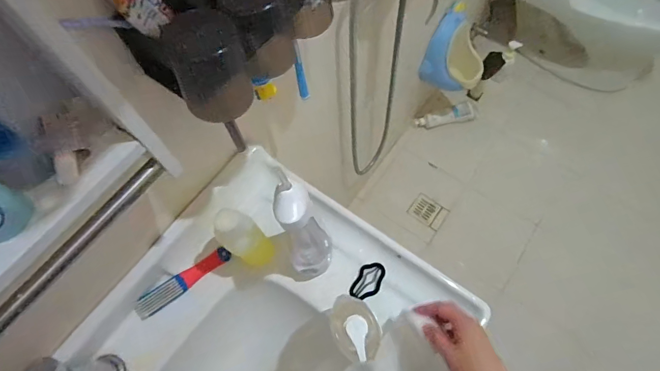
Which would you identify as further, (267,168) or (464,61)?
(464,61)

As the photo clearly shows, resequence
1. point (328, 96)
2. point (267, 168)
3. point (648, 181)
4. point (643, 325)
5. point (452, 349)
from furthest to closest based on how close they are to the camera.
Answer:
point (648, 181) > point (643, 325) > point (328, 96) > point (267, 168) > point (452, 349)

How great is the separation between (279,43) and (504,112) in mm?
1724

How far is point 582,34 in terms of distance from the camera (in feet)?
4.90

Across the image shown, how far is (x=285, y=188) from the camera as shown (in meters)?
0.43

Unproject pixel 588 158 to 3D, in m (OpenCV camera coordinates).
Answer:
(1.177, -0.125, 1.755)

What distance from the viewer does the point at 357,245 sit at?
2.049 ft

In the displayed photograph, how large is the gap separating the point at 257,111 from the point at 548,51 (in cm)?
147.1

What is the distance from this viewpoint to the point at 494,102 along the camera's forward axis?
1852mm

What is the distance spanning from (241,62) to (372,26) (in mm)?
603

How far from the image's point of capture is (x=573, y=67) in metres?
1.62

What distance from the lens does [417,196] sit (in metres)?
1.49

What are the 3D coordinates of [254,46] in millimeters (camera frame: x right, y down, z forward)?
(-77, -142, 402)

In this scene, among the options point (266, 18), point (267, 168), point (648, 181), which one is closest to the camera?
point (266, 18)

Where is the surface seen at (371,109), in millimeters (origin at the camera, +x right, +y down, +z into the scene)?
(117, -214, 1100)

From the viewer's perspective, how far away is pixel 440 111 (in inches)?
61.71

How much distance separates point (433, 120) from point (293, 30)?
49.25 inches

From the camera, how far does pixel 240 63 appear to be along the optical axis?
0.40m

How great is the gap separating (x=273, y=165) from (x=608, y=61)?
155.7 cm

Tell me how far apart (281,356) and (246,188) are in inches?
11.26

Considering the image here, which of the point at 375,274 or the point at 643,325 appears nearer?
the point at 375,274

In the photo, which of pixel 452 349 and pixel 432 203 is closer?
pixel 452 349

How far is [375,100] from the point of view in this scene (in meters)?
1.08
